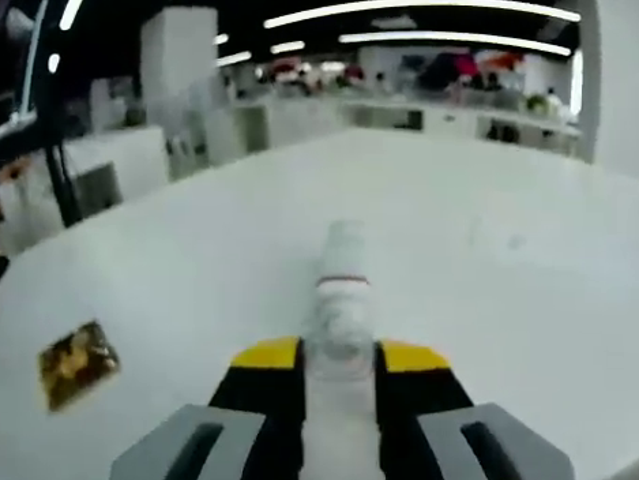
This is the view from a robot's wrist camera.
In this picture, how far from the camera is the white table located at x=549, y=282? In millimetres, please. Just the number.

170

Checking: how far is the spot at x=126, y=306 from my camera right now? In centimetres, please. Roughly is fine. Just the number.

18

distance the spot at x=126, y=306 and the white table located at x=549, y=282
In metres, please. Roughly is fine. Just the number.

0.32

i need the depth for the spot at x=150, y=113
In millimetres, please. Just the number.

3731

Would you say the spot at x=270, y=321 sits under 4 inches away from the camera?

No

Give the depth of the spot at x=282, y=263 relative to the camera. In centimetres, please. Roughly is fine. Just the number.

23

